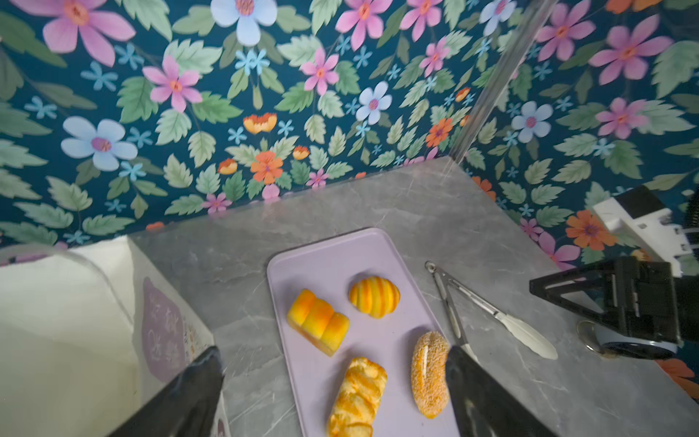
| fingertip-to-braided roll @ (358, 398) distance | 30 centimetres |
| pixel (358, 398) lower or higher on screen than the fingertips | lower |
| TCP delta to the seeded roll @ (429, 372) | right 14 centimetres, then down 26 centimetres, then forward 16 centimetres |
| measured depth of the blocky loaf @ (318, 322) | 36 centimetres |
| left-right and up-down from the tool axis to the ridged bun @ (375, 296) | right 7 centimetres, then down 22 centimetres |
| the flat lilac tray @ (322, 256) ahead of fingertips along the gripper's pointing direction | 36 centimetres |
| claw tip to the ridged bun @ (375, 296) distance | 35 centimetres |
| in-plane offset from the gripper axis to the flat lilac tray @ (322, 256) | left 3 centimetres, then down 20 centimetres |
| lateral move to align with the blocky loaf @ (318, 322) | left 3 centimetres |
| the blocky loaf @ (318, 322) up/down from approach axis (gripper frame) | down 20 centimetres |
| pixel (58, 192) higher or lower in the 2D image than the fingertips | higher |
